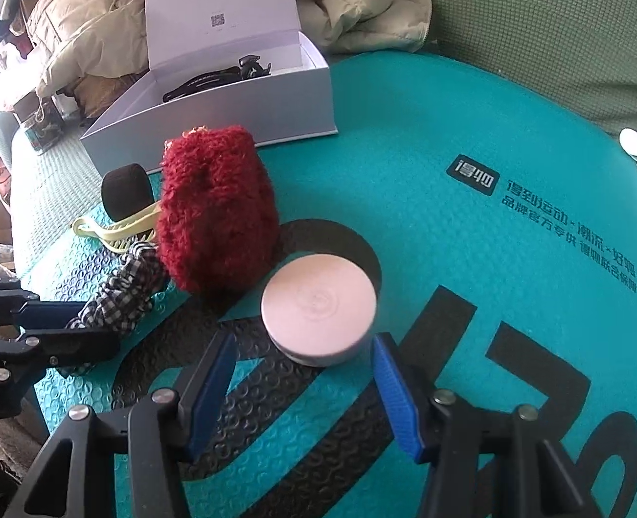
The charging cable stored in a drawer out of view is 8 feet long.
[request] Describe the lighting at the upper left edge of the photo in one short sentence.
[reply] The upper left edge is brightly lit and partly washed out.
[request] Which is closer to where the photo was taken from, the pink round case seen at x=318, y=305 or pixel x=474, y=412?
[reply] pixel x=474, y=412
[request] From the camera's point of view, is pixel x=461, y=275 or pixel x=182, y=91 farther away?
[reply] pixel x=182, y=91
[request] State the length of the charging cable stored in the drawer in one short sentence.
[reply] The charging cable is 8 feet long.
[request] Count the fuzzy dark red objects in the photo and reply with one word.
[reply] One
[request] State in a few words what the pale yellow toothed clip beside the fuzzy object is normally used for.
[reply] Holding hair in place
